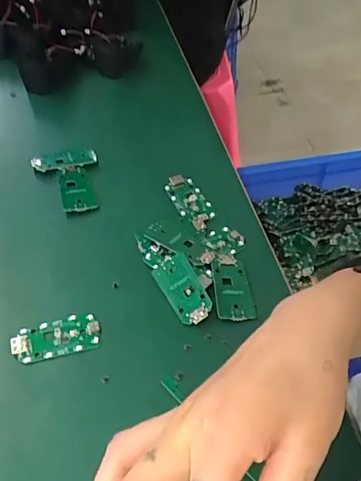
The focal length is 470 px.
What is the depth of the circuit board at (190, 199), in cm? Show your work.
Opposite edges: (168, 178), (206, 226)
Physical size ≈ 6.0 cm
Size in the image = √((206 - 168)² + (226 - 178)²) = 61 px
Distance = focal length × physical size / size in the image = 470 × 6.0 / 61 = 46.2 cm
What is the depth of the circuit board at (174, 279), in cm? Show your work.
Opposite edges: (140, 234), (198, 324)
Physical size ≈ 9.0 cm
Size in the image = √((198 - 140)² + (324 - 234)²) = 107 px
Distance = focal length × physical size / size in the image = 470 × 9.0 / 107 = 39.5 cm
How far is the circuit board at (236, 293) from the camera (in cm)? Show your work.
Opposite edges: (235, 260), (243, 321)
Physical size ≈ 5.1 cm
Size in the image = √((243 - 235)² + (321 - 260)²) = 62 px
Distance = focal length × physical size / size in the image = 470 × 5.1 / 62 = 38.7 cm
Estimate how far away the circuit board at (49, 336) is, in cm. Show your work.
Opposite edges: (9, 348), (100, 327)
Physical size ≈ 7.1 cm
Size in the image = √((100 - 9)² + (348 - 327)²) = 93 px
Distance = focal length × physical size / size in the image = 470 × 7.1 / 93 = 35.9 cm
